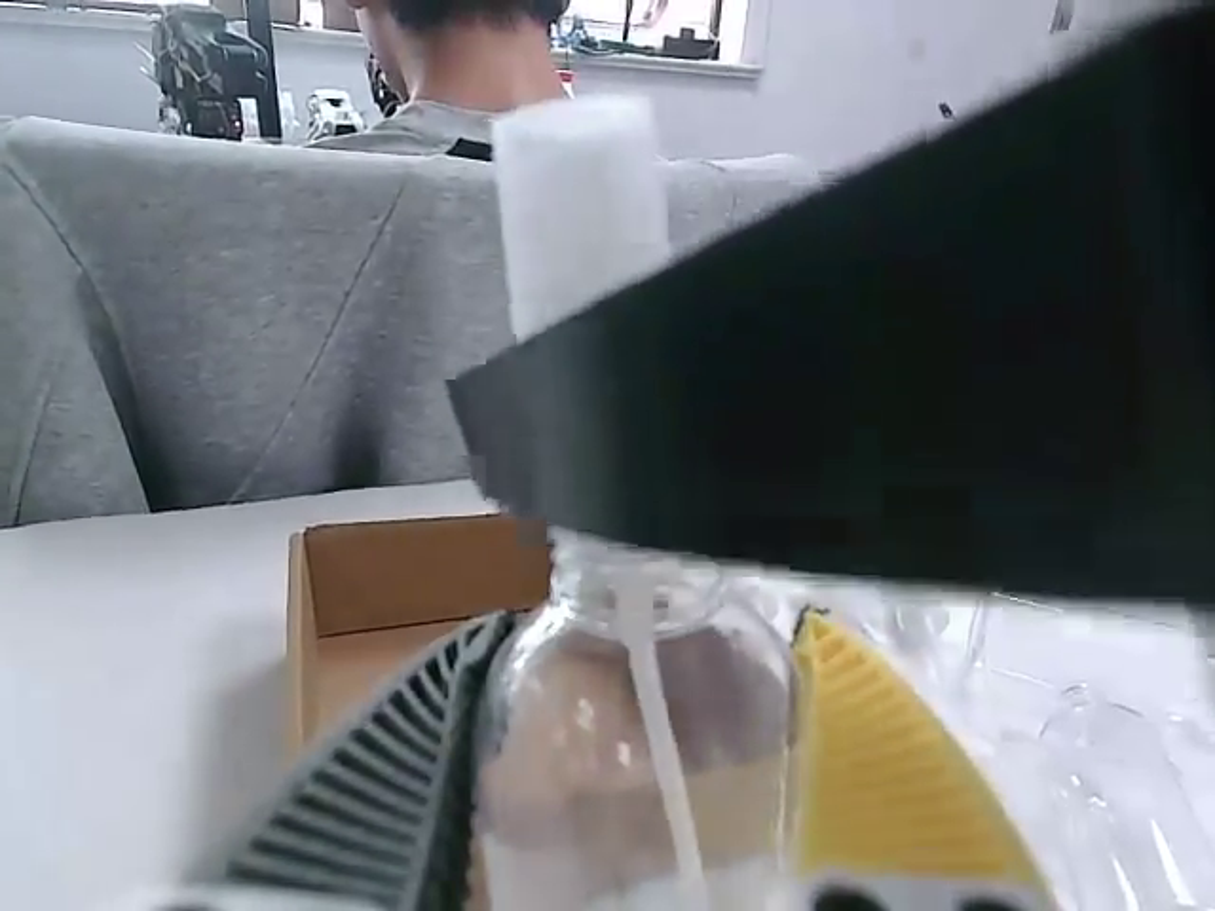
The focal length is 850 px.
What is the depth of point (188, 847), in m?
0.284
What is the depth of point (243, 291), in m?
0.456
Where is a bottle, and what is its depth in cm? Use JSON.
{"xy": [576, 834], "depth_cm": 10.1}
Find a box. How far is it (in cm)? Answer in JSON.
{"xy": [376, 589], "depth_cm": 37.1}
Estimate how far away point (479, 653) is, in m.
0.112
